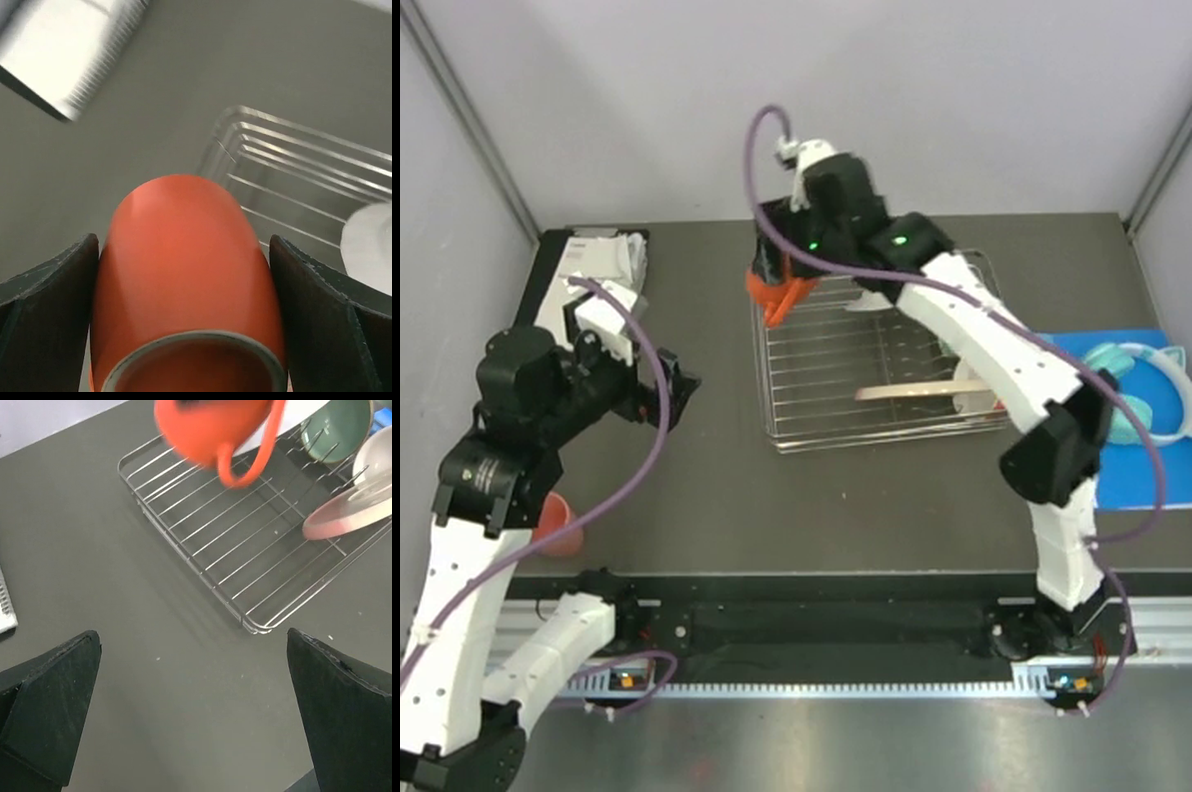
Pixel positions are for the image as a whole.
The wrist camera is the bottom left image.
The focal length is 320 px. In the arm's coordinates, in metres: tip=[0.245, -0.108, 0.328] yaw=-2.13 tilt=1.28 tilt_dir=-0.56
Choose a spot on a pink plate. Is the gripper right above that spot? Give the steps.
Pink plate: pixel (371, 508)
Going straight down, the gripper lands at: (198, 700)
Error right in the picture ≈ 0.188 m
Error up in the picture ≈ 0.179 m
Picture right, in the arm's axes = (cos(yaw), sin(yaw)) = (cos(-2.13), sin(-2.13)) = (-0.531, -0.848)
Picture up, in the arm's axes = (-sin(yaw), cos(yaw)) = (0.848, -0.531)
Move = error right · picture right + error up · picture up = 0.188 · (-0.531, -0.848) + 0.179 · (0.848, -0.531) = (0.052, -0.254) m
Target = tip + move = (0.245, -0.108) + (0.052, -0.254) = (0.297, -0.362) m
Distance to move = √(0.052² + (-0.254)²) = 0.259 m
Lined up (within 0.02 m)? 0.259 ≥ 0.02, so no
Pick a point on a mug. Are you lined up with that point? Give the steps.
Mug: pixel (210, 426)
Going straight down, the gripper lands at: (198, 700)
Error right in the picture ≈ 0.014 m
Error up in the picture ≈ 0.172 m
Picture right, in the arm's axes = (cos(yaw), sin(yaw)) = (cos(-2.13), sin(-2.13)) = (-0.531, -0.848)
Picture up, in the arm's axes = (-sin(yaw), cos(yaw)) = (0.848, -0.531)
Move = error right · picture right + error up · picture up = 0.014 · (-0.531, -0.848) + 0.172 · (0.848, -0.531) = (0.138, -0.103) m
Target = tip + move = (0.245, -0.108) + (0.138, -0.103) = (0.383, -0.211) m
Distance to move = √(0.138² + (-0.103)²) = 0.172 m
Lined up (within 0.02 m)? 0.172 ≥ 0.02, so no
